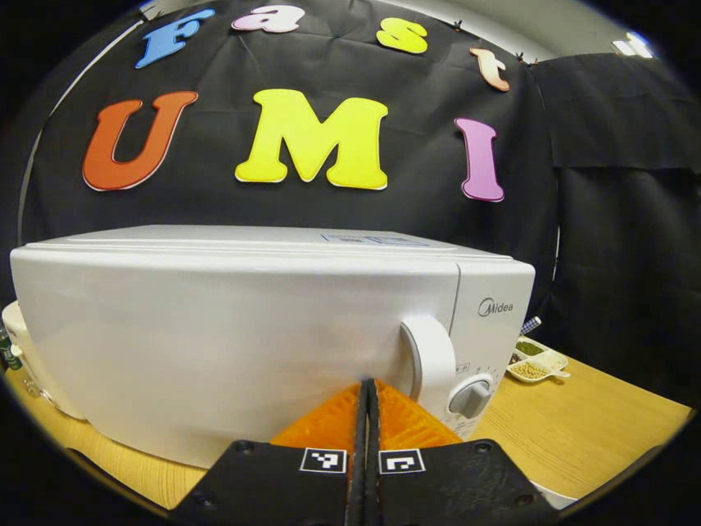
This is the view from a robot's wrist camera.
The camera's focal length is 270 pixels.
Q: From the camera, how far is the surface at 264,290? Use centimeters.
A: Around 10.9 cm
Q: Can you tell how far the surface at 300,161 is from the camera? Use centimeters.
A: Around 54.3 cm
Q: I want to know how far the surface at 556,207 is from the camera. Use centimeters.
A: Around 79.2 cm
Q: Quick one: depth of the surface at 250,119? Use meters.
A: Around 0.488 m
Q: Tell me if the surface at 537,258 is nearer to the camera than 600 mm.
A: No
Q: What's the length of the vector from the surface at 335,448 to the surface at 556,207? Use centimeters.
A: Around 114.8 cm
